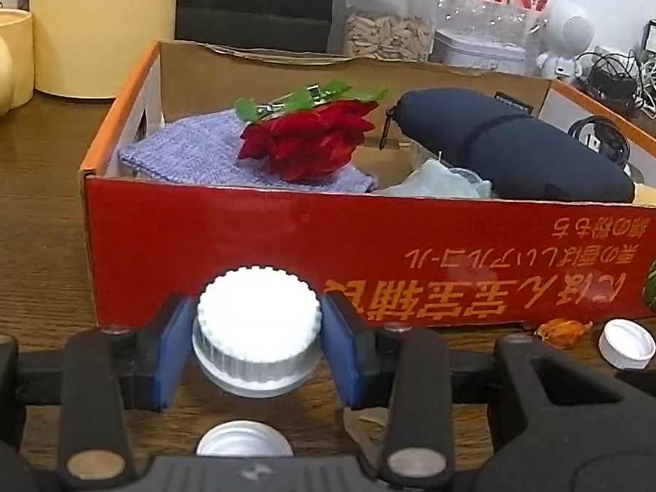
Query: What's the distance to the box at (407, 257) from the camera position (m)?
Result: Maybe 0.198 m.
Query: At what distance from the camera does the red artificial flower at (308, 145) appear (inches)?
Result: It's roughly 8.9 in from the lens.
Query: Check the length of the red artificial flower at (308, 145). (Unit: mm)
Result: 52 mm.
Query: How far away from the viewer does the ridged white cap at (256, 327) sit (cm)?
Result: The ridged white cap at (256, 327) sits about 13.2 cm away.
